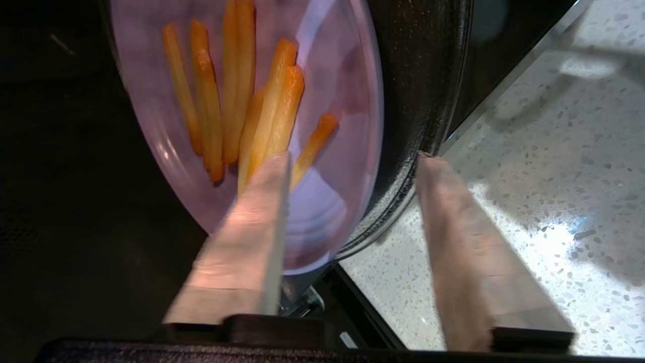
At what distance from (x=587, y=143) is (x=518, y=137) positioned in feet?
0.09

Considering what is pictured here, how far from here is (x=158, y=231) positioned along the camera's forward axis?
281mm

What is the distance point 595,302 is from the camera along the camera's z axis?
0.16 metres

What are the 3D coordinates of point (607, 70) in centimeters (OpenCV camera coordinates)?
(11.0, -4.3, 12.3)

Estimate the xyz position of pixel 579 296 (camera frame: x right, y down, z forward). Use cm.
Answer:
(12.8, 5.7, 16.0)

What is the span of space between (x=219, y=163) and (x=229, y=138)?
0.02 meters

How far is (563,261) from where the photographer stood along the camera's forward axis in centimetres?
15.9

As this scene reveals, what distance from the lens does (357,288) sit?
0.870 feet

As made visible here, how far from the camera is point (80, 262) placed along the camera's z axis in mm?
249

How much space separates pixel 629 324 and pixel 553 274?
0.117 feet

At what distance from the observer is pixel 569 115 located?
13.6 cm

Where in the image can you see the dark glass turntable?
[428,76]

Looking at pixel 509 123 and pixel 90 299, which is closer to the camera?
pixel 509 123

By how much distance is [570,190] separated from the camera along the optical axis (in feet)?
0.48

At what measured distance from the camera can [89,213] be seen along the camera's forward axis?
269 millimetres

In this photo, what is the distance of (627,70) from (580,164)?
4.0 centimetres

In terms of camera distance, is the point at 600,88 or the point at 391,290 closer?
the point at 600,88
